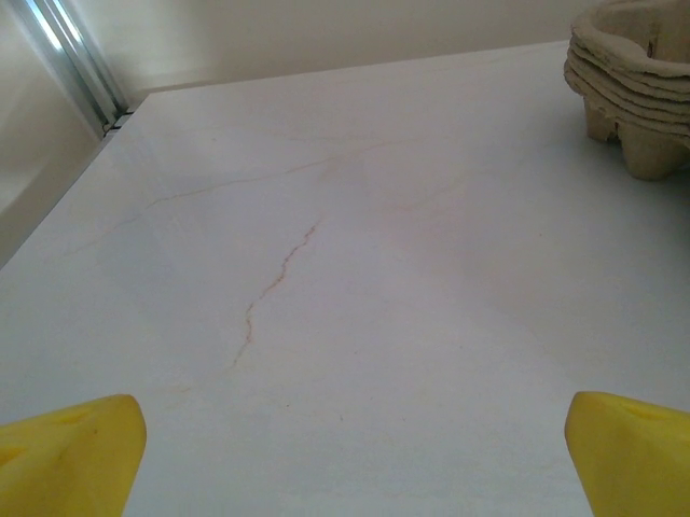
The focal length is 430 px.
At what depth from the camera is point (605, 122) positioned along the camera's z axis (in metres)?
0.24

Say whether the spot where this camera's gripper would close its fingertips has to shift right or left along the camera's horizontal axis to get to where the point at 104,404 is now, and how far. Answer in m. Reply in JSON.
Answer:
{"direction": "left", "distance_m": 0.050}

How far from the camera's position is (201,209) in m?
0.28

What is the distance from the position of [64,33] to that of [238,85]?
0.571ft

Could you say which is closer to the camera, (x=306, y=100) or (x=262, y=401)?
(x=262, y=401)

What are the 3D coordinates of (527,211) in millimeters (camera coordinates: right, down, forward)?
(99, -25, 230)

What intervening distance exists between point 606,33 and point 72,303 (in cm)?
32.0

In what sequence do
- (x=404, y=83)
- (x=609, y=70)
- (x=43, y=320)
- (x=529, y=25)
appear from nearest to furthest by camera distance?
1. (x=609, y=70)
2. (x=43, y=320)
3. (x=404, y=83)
4. (x=529, y=25)

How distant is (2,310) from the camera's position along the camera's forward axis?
0.24 metres

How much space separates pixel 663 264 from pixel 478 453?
0.415ft

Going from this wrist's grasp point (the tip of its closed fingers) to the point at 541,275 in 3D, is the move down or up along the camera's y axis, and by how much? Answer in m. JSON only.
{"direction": "up", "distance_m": 0.027}

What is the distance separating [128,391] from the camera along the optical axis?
0.19 m

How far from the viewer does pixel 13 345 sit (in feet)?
0.73

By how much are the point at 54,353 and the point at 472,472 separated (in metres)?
0.21

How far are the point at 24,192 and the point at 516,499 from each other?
444 mm

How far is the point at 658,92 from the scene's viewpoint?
0.18 meters

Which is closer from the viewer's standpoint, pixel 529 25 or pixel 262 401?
pixel 262 401

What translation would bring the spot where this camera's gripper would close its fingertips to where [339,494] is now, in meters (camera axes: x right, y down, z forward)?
(-0.004, 0.049, 0.055)

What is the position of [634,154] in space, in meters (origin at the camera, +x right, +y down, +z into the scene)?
(0.153, -0.055, 0.222)

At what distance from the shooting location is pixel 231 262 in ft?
0.79

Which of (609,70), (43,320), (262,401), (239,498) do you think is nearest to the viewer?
(239,498)

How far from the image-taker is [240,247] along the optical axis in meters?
0.25

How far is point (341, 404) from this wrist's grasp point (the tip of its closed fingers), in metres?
0.08

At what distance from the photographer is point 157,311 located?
0.731 ft

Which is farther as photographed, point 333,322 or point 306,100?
point 306,100

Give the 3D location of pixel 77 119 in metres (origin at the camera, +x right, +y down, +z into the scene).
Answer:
(-0.284, -0.147, 0.443)

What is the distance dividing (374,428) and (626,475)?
0.329 ft
